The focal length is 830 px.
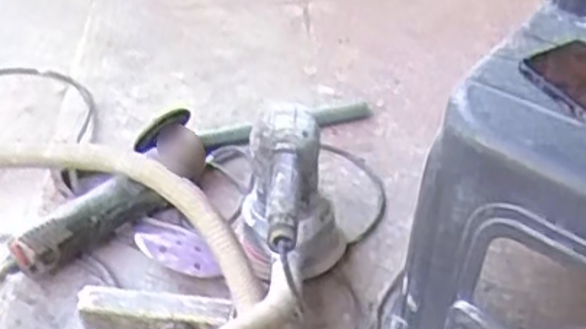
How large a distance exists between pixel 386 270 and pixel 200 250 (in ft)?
0.748

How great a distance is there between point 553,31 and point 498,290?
34.2 cm

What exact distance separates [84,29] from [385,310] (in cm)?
81.3

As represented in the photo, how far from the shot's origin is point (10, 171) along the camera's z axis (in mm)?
1171

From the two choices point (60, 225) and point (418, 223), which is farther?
point (60, 225)

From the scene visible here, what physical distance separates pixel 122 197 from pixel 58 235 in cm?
9.6

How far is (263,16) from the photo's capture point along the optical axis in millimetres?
1488

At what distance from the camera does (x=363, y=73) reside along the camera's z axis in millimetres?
1327

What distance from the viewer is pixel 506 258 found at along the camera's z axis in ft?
3.226

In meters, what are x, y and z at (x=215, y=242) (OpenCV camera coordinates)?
(-0.087, 0.088, 0.945)

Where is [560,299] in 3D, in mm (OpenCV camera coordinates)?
(311, 157, 957)

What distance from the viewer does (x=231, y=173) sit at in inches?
45.44

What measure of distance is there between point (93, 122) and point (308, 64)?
36.3 cm

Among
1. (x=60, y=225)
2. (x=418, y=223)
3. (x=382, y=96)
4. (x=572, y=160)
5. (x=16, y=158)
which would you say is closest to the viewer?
(x=572, y=160)

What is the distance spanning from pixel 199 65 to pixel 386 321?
2.154 feet

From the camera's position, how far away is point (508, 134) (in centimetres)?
68.3

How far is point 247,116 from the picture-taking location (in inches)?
50.14

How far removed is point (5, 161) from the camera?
44.32 inches

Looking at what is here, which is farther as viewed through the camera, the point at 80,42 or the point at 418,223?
the point at 80,42

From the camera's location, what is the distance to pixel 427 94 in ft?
4.294

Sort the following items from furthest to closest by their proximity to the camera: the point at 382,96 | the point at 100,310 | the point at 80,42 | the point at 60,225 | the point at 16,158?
1. the point at 80,42
2. the point at 382,96
3. the point at 16,158
4. the point at 60,225
5. the point at 100,310

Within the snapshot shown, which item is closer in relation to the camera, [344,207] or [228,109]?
[344,207]

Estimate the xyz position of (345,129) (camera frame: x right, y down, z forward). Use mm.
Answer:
(78, -52, 1228)
